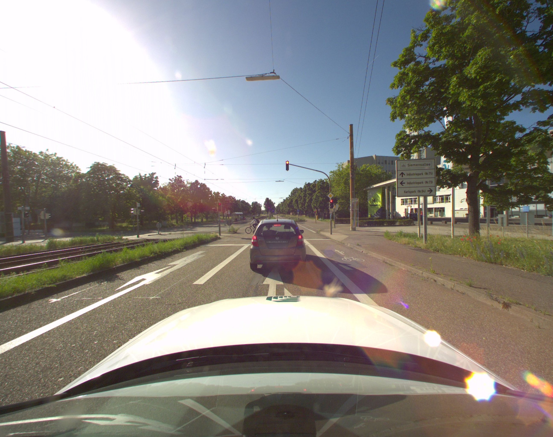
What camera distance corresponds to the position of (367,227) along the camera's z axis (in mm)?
28437

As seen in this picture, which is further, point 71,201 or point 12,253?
point 71,201

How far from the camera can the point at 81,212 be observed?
36094mm

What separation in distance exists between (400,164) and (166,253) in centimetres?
1157

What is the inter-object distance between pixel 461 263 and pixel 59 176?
62810 millimetres

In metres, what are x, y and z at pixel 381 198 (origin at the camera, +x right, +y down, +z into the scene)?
(23.40, -4.18, 48.03)

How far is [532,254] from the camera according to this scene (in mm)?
5558

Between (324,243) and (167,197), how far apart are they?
45.2 meters

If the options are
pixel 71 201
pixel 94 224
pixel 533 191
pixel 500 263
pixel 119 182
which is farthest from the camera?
pixel 94 224

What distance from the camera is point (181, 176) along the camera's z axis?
55481 millimetres

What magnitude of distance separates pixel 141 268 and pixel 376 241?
11.7 meters

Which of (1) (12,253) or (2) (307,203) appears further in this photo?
(2) (307,203)

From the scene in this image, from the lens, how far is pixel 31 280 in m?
4.49

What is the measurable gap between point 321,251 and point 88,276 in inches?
313

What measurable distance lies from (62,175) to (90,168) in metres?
13.1

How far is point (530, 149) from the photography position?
902cm

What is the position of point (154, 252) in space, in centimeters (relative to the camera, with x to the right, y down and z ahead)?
(-509, 140, 838)

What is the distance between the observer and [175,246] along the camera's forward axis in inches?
394

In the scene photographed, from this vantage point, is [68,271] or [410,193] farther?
[410,193]

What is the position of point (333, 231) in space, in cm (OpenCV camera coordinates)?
(578, 148, 2227)

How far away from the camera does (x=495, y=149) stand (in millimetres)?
9519

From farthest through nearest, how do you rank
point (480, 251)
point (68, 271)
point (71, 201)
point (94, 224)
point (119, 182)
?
point (94, 224) > point (119, 182) > point (71, 201) > point (480, 251) > point (68, 271)

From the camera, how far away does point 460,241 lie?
7931mm
